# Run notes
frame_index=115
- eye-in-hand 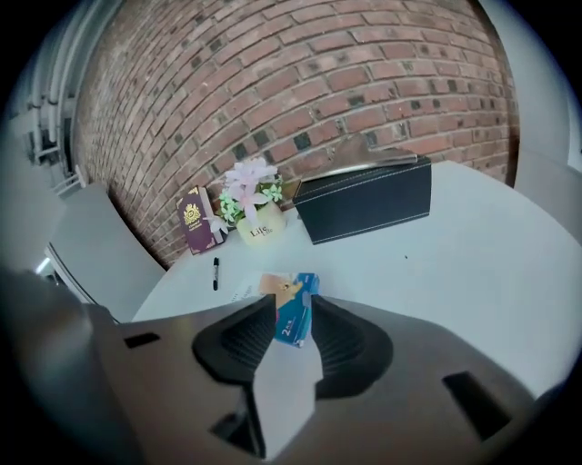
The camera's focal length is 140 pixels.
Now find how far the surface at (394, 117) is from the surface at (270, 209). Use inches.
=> 16.4
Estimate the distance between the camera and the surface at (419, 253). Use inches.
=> 5.5
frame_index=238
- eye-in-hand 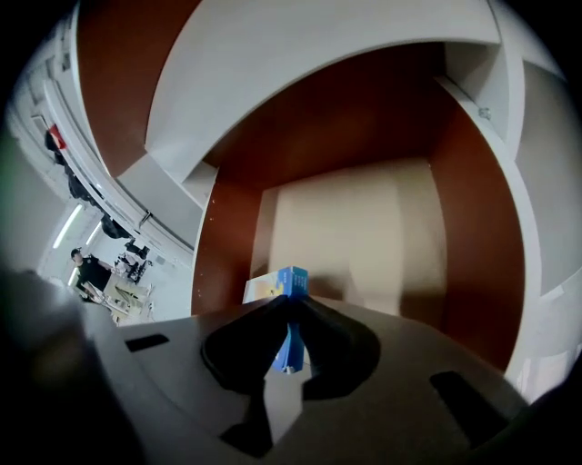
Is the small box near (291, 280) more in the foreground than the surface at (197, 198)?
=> yes
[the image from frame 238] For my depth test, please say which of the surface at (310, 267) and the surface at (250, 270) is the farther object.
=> surface at (250, 270)
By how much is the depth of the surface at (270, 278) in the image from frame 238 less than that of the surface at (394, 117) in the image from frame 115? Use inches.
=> 4.7
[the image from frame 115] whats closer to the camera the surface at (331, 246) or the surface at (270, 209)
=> surface at (331, 246)
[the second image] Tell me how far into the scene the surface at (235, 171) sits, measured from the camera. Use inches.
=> 8.3
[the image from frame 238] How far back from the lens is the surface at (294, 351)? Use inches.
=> 3.9
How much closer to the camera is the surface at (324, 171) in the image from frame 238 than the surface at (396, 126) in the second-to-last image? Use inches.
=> 2.7
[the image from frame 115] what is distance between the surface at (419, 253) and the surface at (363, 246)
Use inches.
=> 3.1
